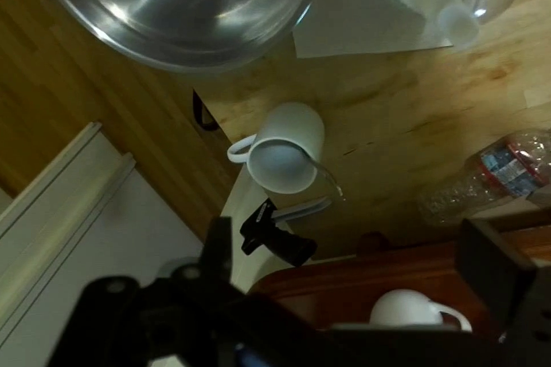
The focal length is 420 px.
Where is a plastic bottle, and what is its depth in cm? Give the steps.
Position in the image: (515, 168)
Opposite edges: (487, 146), (515, 199)
Span in the image = sqrt((515 - 487)**2 + (199 - 146)**2) = 60 px
Real span ~ 7.1 cm
Depth = focal length * real span / span in the image = 420 * 7.1 / 60 = 49.7 cm
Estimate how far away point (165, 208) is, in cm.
208.1
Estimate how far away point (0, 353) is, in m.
1.318
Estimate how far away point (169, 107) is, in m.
1.711
